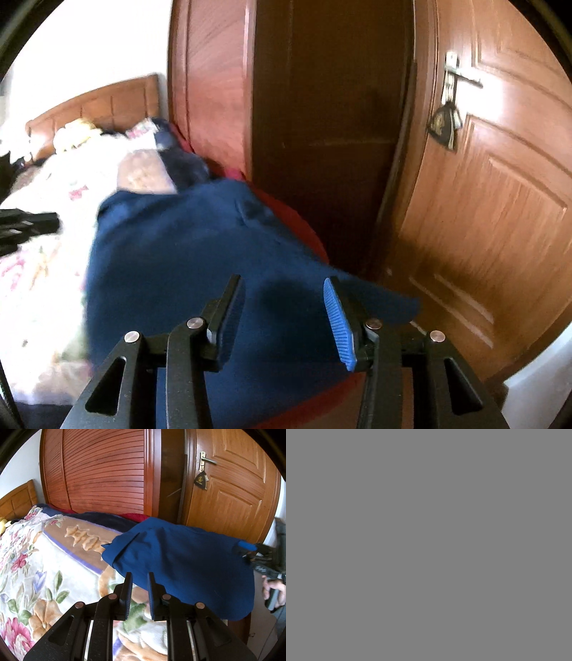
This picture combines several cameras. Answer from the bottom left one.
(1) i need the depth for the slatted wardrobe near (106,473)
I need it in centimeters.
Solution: Approximately 38.5 cm.
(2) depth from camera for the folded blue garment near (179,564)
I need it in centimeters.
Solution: Approximately 19.2 cm.
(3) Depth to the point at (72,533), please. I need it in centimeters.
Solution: Approximately 35.6 cm.
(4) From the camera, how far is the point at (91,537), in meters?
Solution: Approximately 0.342 m.
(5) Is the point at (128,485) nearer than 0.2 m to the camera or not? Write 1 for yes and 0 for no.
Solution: 0
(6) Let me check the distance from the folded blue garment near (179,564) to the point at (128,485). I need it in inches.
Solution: Approximately 14.1 in.
